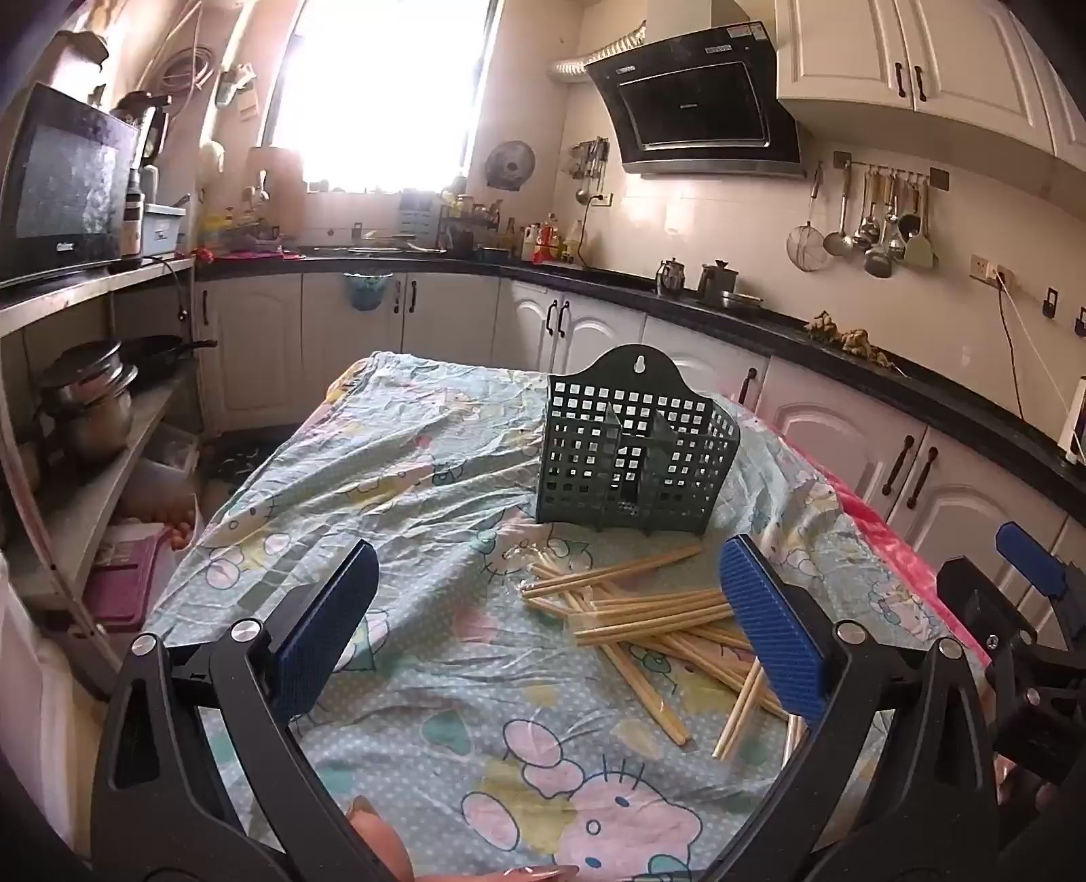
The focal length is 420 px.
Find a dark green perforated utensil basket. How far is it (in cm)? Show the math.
Position in the image: (639, 451)
Endpoints: (632, 527), (651, 347)
Span in pixels = sqrt((651 - 632)**2 + (527 - 347)**2) = 181 px
True span ~ 17.3 cm
Depth = focal length * true span / span in pixels = 420 * 17.3 / 181 = 40.1 cm
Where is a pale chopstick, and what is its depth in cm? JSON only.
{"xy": [560, 583], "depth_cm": 27.9}
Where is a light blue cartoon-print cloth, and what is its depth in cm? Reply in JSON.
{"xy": [503, 745], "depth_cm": 17.8}
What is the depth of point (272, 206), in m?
1.40
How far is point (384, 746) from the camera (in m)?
0.16
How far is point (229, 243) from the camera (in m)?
1.29
